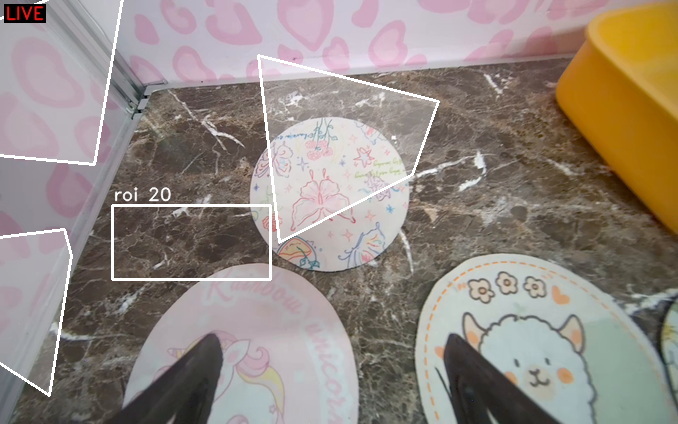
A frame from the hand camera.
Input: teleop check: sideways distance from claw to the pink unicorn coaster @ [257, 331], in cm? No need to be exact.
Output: 6 to the left
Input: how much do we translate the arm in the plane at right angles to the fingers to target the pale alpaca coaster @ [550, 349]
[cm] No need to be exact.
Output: 17 to the right; 8 down
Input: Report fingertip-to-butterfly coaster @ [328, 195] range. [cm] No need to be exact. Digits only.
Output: 17
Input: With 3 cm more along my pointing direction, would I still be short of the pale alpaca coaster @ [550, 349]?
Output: yes
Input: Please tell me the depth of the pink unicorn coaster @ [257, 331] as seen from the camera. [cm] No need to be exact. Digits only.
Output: 20
